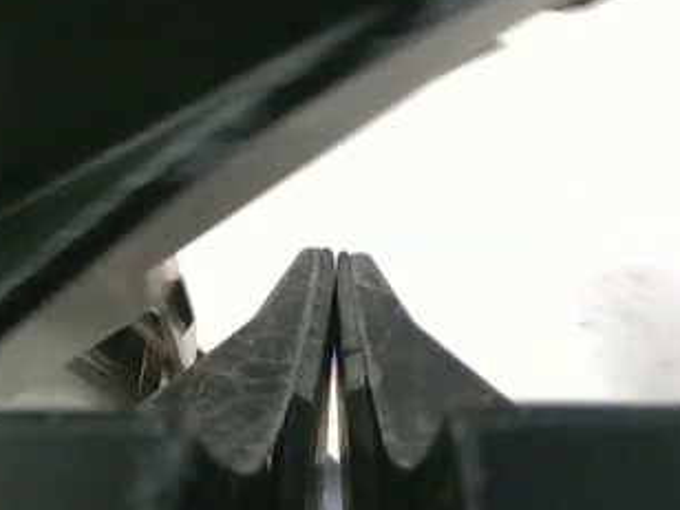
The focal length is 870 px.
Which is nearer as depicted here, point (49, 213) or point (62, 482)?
point (62, 482)

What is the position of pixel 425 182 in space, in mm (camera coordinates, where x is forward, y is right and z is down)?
(291, 28, -25)

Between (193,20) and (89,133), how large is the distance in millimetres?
12

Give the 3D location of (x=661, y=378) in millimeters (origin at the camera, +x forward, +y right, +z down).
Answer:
(238, 87, 33)

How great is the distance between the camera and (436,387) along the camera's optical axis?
88mm

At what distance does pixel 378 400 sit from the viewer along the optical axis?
0.278ft

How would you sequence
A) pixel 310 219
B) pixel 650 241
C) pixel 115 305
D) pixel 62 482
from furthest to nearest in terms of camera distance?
pixel 310 219 > pixel 650 241 > pixel 115 305 > pixel 62 482

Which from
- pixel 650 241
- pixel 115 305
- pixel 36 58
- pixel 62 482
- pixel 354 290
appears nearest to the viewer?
pixel 62 482

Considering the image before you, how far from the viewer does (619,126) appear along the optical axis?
0.827 ft

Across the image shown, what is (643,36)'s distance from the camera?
25.0 centimetres

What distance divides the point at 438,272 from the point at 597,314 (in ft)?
0.179

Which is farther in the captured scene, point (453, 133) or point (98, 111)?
point (453, 133)

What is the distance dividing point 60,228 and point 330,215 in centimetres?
25.2

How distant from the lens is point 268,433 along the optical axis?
74 millimetres

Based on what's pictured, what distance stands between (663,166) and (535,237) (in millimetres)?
43

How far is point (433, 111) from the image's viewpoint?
0.291 meters

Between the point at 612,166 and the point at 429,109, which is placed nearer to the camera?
the point at 612,166

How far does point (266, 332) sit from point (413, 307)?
0.185 metres

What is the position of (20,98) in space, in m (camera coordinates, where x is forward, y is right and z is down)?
(0.056, -0.021, -0.010)

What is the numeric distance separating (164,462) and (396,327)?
0.227 ft

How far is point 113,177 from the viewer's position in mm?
61

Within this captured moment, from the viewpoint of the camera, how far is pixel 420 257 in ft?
0.946

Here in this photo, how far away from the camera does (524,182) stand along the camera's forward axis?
0.881 feet
